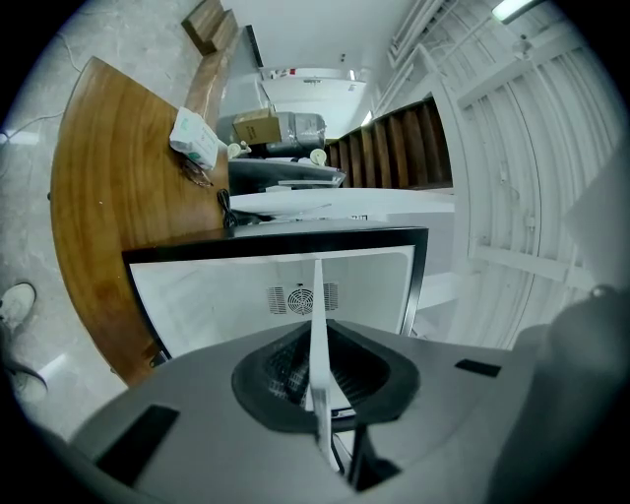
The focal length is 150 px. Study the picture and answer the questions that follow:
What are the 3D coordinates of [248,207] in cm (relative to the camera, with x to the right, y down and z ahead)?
(-62.7, -40.0, 125.9)

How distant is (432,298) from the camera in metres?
1.16

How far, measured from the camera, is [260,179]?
4.312 ft

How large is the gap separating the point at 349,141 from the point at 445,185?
72.92 inches

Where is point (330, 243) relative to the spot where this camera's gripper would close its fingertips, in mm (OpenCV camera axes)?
(6, -61, 44)

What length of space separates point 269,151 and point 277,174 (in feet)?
3.18

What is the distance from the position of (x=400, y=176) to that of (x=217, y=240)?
240.1 centimetres

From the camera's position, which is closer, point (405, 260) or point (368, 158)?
point (405, 260)

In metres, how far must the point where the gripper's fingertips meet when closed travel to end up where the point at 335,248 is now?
0.07

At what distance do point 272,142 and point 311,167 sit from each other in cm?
99.1

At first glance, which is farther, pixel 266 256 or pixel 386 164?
pixel 386 164

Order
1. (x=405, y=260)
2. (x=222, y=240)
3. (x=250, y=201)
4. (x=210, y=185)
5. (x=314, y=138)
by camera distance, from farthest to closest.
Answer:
1. (x=314, y=138)
2. (x=250, y=201)
3. (x=210, y=185)
4. (x=405, y=260)
5. (x=222, y=240)

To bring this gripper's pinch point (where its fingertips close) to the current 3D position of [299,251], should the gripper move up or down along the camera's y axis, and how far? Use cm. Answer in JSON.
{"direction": "up", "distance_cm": 5.3}

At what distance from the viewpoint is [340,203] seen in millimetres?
1283

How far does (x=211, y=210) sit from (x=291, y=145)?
189.8 centimetres

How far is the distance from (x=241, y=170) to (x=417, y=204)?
1684 millimetres

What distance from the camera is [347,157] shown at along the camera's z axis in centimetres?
260.9

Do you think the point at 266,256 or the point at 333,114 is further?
the point at 333,114

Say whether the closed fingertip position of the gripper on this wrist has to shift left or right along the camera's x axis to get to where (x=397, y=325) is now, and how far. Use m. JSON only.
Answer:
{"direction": "right", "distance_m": 0.111}

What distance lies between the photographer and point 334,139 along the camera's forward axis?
2.63m

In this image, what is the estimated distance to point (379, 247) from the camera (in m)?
0.16

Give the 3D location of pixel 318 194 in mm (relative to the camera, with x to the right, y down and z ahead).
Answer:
(10, -484, 1223)

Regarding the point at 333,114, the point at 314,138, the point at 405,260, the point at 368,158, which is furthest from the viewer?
the point at 333,114

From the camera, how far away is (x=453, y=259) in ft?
4.41

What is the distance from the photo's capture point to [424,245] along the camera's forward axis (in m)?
0.16

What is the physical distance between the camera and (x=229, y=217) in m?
0.53

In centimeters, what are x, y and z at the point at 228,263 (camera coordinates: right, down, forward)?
(-10.1, 1.4, 15.5)
